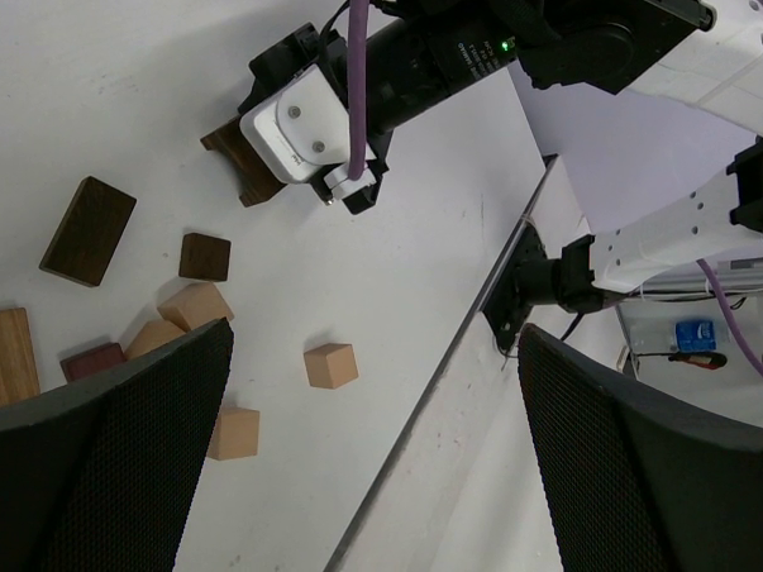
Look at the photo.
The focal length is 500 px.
Q1. Splitting the picture with one vertical line so the tan cube at (330,363) and the brown plank at (82,246) land on different sides, which side gets the brown plank at (82,246): left or right?
A1. left

Q2. Is it untrue that the brown plank at (82,246) is not right of the tan cube at (330,363)?
A2. no

Q3. After turning this image 90 degrees to the left, is the small reddish-dark cube at (103,357) in the top or bottom half?
A3. bottom

Q4. With scissors working up from the picture's bottom, which of the brown plank at (82,246) or the tan cube at (330,363) do they reach first?
A4. the tan cube

